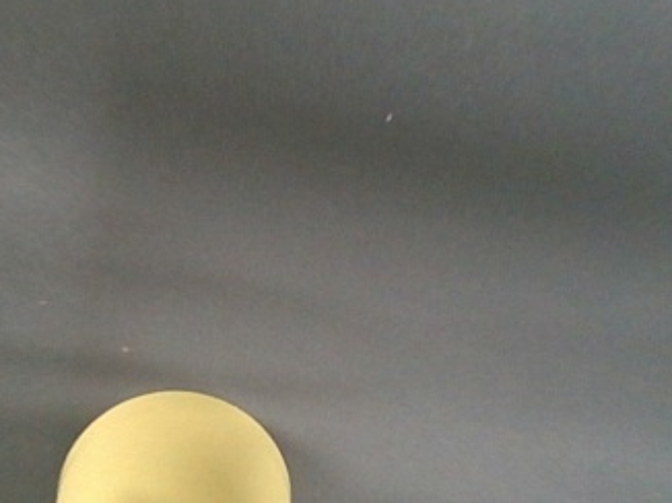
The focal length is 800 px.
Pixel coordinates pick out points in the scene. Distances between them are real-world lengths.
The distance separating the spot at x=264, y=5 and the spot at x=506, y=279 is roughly 11.6 centimetres.
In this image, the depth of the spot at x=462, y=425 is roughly 27.2 centimetres.
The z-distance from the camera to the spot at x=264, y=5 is 24.6 centimetres.
